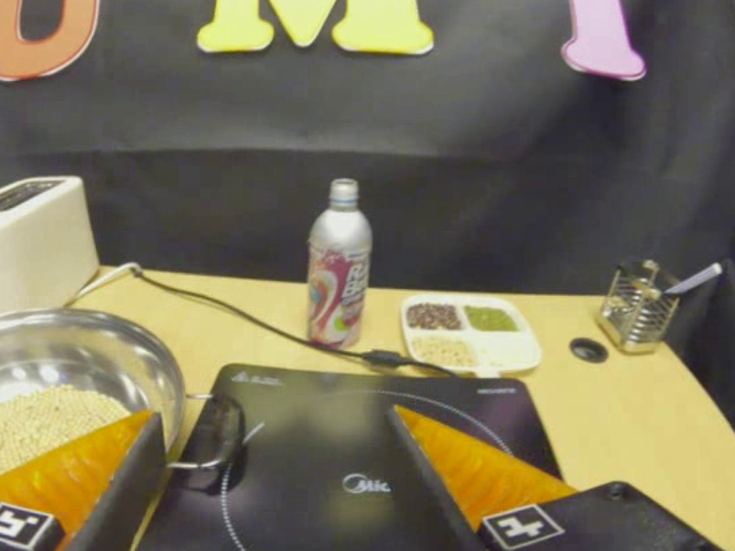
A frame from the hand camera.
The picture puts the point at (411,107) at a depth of 0.62 meters.
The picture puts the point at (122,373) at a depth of 0.32 meters.
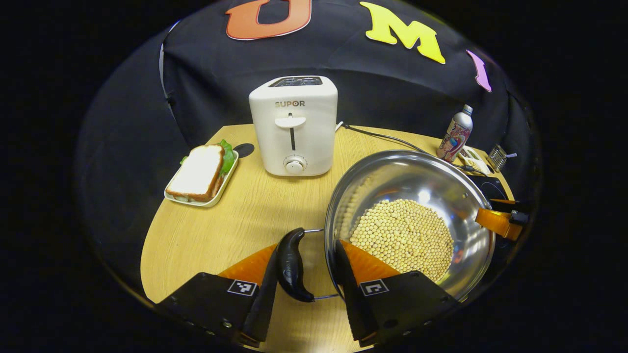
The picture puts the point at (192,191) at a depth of 0.18 meters.
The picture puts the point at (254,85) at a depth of 0.37 meters.
